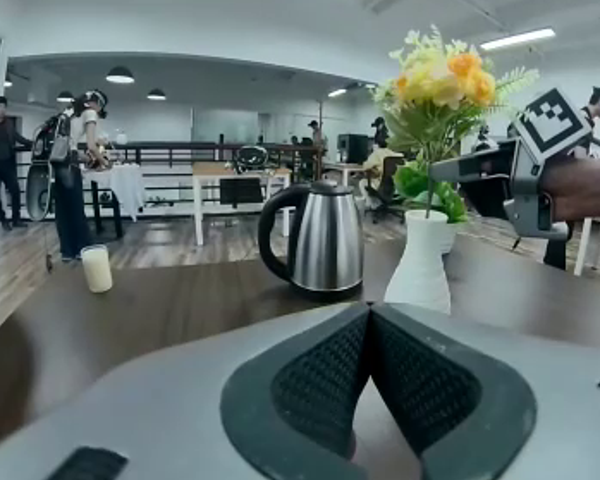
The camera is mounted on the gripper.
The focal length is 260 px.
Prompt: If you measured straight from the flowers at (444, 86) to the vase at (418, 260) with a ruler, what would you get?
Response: My estimate is 224 millimeters.

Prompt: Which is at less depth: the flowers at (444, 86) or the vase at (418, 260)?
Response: I'd say the flowers.

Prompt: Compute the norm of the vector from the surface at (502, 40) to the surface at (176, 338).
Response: Best guess: 4543 millimeters.

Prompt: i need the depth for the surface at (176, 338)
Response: I'd say 408 millimeters.

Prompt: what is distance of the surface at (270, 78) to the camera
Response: Close to 4634 millimeters.

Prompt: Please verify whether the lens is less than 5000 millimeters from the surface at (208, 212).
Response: Yes.

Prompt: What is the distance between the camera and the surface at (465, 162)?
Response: It's roughly 258 millimeters from the lens.

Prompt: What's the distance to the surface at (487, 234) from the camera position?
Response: Its depth is about 2796 millimeters.

